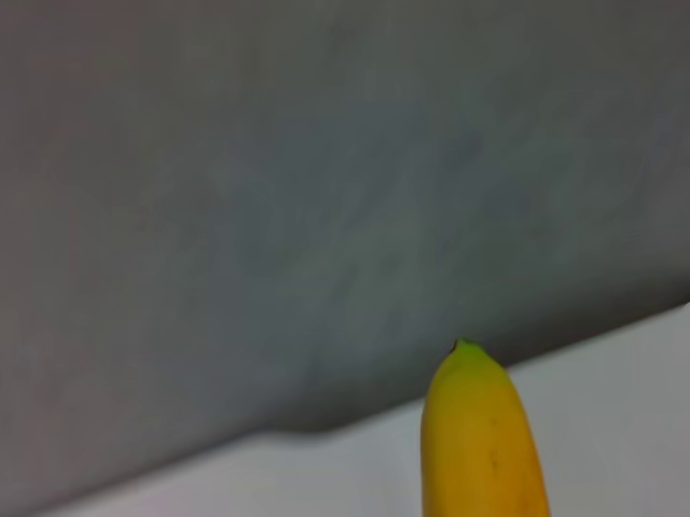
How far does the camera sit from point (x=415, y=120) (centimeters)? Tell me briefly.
Along the camera's viewing axis, point (x=415, y=120) is 42.5cm out.
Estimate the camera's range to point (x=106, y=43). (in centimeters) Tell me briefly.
Point (x=106, y=43) appears at a camera distance of 34.7cm.
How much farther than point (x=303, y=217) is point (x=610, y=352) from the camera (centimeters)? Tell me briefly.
Relative to point (x=303, y=217), point (x=610, y=352) is further back by 7.4cm.
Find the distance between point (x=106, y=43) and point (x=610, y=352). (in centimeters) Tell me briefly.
Point (x=610, y=352) lies at a distance from point (x=106, y=43) of about 41.6cm.
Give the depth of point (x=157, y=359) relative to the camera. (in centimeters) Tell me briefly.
Along the camera's viewing axis, point (x=157, y=359) is 46.7cm out.
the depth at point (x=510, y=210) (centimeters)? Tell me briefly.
From the lens, point (x=510, y=210) is about 48.7cm away.
